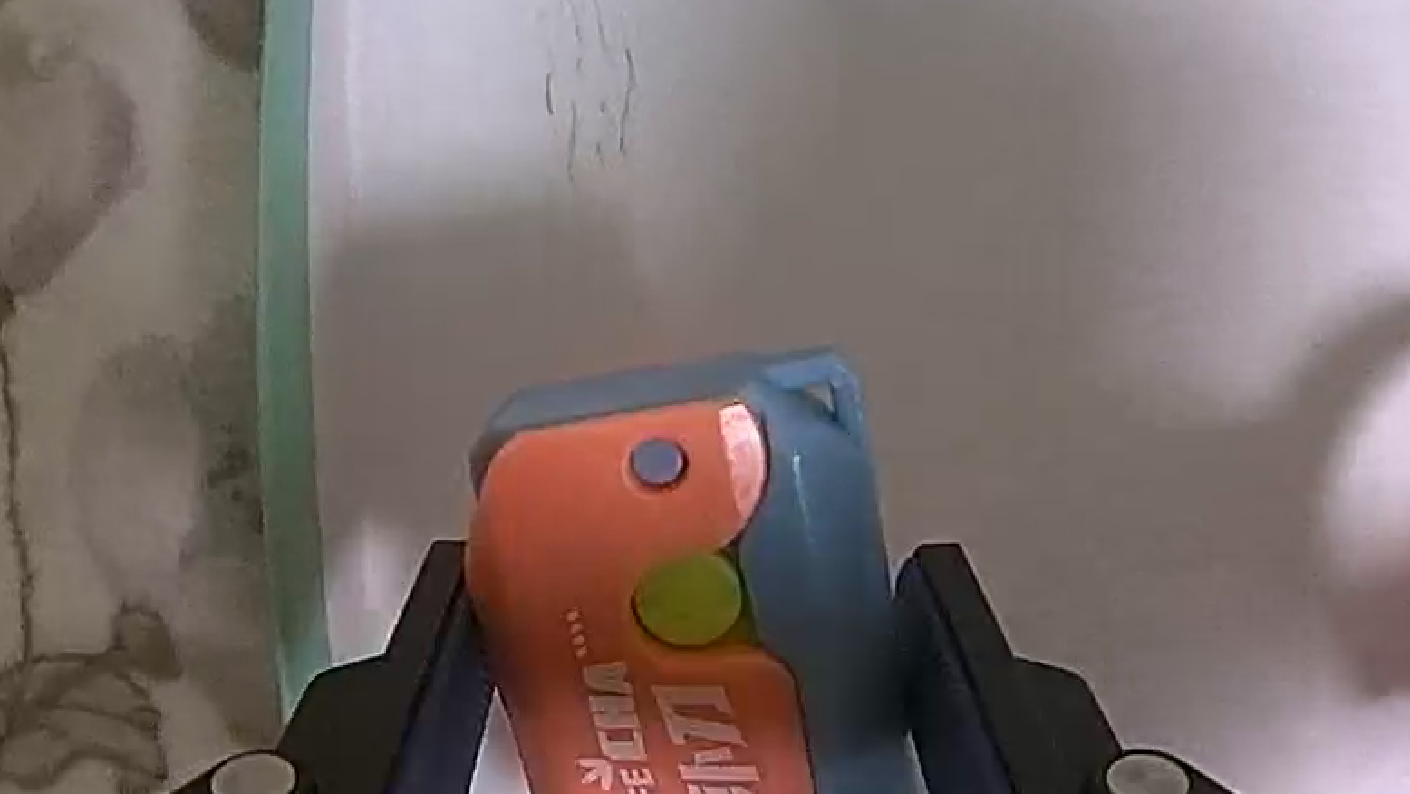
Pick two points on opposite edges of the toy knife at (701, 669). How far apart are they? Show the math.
Actual size ≈ 3.9 cm
Edge pixels: (499, 702), (894, 638)
Apparent size = sqrt((894 - 499)^2 + (702 - 638)^2) = 400 px
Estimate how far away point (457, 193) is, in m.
0.16
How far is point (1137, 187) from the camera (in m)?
0.17
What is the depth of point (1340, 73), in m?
0.17
